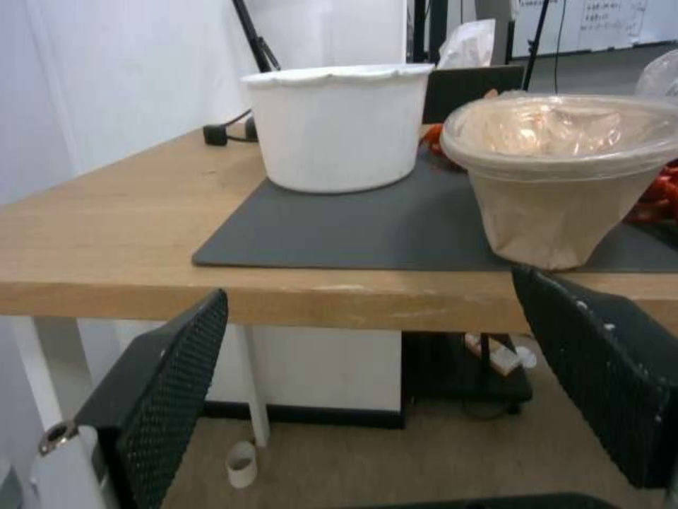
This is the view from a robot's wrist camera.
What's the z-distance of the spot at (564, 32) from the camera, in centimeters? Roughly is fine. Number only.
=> 232
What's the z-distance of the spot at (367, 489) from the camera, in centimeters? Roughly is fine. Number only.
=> 97
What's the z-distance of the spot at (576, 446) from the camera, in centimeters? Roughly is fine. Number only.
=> 104
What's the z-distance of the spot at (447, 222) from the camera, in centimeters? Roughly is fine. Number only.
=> 30
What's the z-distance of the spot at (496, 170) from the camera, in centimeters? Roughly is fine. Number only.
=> 18
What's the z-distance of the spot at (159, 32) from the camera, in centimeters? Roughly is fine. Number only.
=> 82
